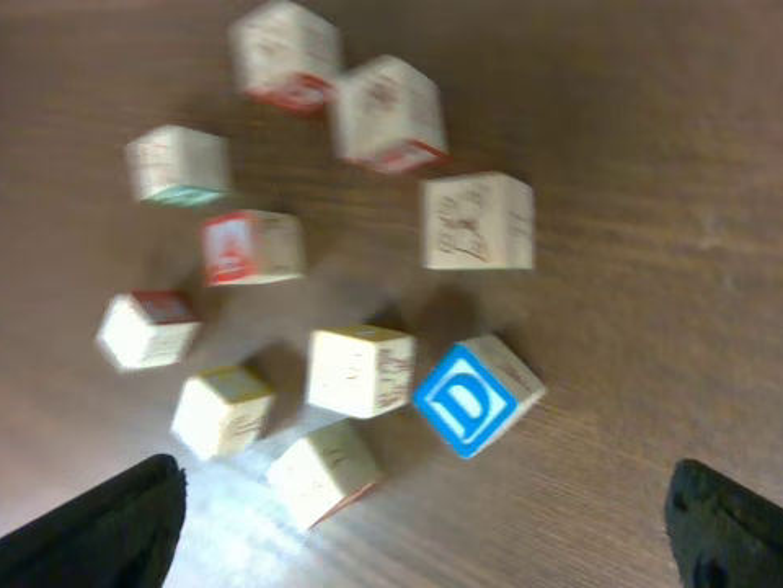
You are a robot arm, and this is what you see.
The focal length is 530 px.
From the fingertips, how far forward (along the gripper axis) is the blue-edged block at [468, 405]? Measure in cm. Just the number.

8

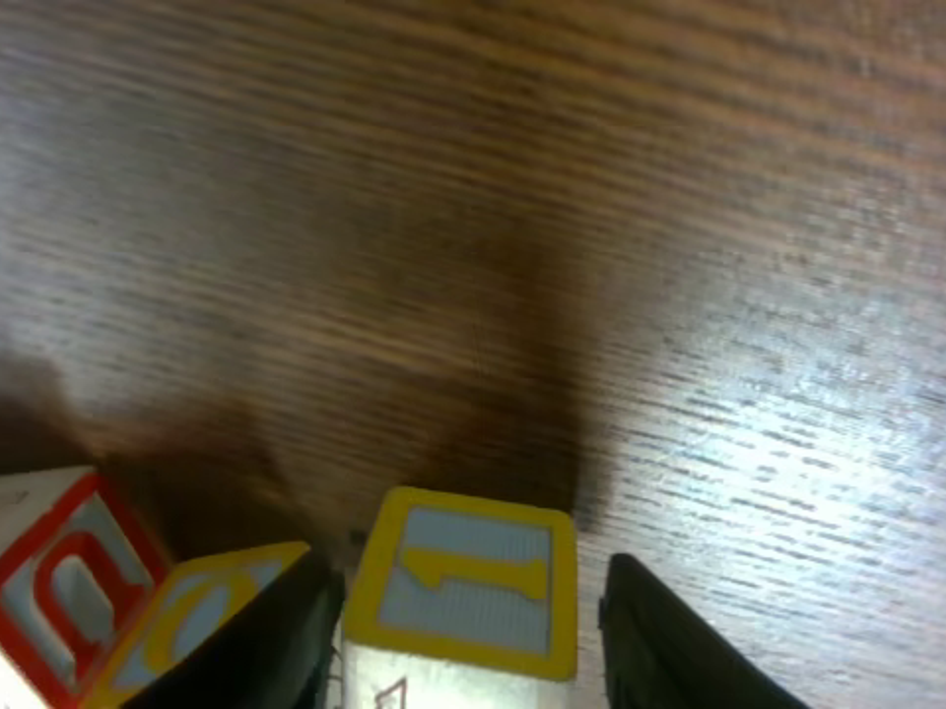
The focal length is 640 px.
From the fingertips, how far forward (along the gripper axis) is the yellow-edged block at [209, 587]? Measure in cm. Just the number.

1

